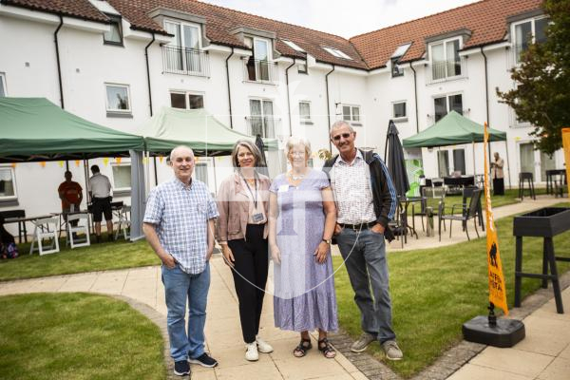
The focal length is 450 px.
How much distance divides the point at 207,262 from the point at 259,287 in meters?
0.49

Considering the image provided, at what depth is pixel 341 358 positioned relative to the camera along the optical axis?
367 centimetres

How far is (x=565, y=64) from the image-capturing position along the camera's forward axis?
557 inches

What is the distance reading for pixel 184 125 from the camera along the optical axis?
11617 mm

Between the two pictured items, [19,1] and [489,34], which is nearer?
[19,1]

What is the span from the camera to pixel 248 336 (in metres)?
3.78

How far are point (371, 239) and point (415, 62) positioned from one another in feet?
74.6

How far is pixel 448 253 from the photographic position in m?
7.60

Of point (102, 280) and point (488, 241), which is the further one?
point (102, 280)

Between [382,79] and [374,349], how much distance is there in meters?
23.8

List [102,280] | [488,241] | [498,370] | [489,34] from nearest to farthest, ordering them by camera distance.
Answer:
[498,370] → [488,241] → [102,280] → [489,34]

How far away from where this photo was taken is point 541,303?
4.76 meters

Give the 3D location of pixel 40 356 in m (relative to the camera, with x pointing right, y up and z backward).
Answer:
(-2.24, -1.53, -4.10)

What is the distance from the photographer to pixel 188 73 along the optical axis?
57.5ft

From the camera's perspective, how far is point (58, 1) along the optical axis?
48.4 feet

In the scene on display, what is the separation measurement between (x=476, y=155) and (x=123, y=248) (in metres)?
18.8

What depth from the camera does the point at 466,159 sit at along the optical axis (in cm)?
2319

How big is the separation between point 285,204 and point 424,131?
1357 cm

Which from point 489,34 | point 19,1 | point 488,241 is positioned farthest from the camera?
point 489,34

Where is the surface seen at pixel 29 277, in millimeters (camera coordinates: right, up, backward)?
(-4403, -1517, -7727)

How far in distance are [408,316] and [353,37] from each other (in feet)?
91.3

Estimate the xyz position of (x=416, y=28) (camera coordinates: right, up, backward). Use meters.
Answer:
(7.71, 9.44, -26.23)

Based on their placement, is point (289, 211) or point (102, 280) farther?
point (102, 280)
